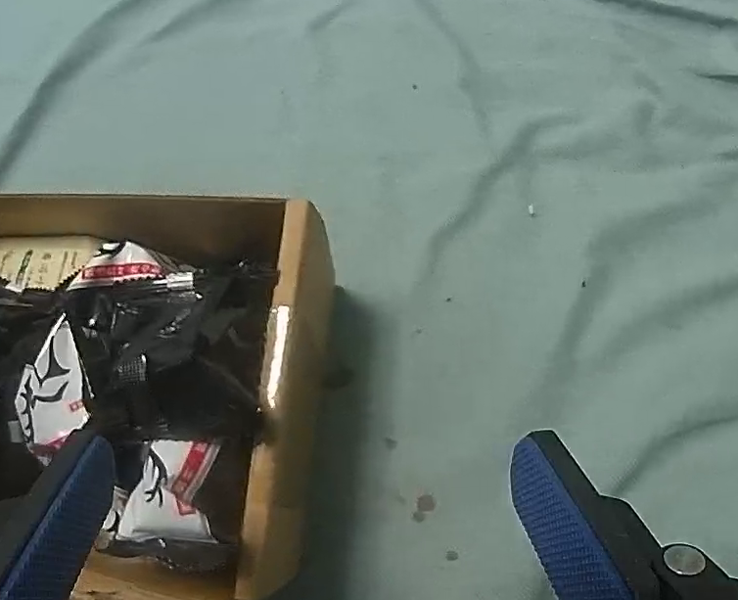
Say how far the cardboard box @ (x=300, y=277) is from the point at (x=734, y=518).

About 20.1 centimeters

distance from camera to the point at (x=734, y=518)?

About 20.5 centimeters

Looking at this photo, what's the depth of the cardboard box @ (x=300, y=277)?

About 19.1 centimeters

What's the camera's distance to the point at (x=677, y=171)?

About 27.0 centimeters

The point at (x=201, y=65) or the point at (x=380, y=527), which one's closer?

The point at (x=380, y=527)

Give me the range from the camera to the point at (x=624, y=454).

About 22.3 centimeters

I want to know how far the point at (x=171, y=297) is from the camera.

About 18.5 centimeters

